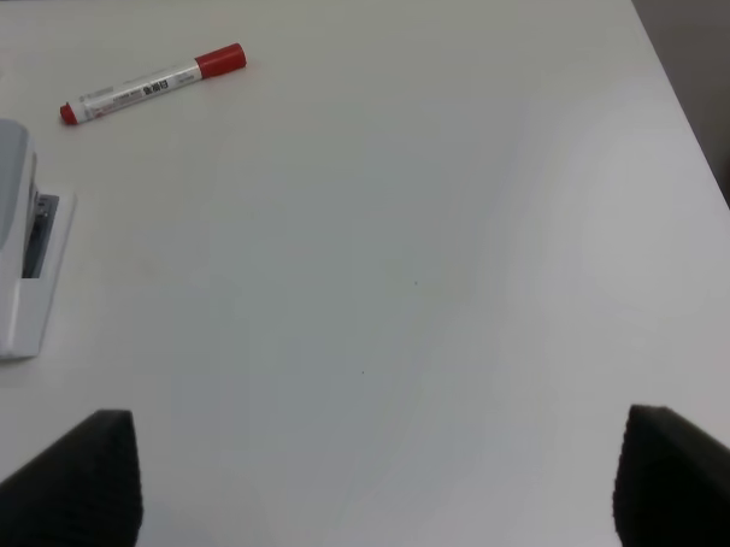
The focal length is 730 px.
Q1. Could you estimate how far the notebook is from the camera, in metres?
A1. Not found.

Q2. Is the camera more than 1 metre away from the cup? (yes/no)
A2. Cup not visible.

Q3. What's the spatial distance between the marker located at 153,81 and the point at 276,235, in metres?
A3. 0.171 metres.

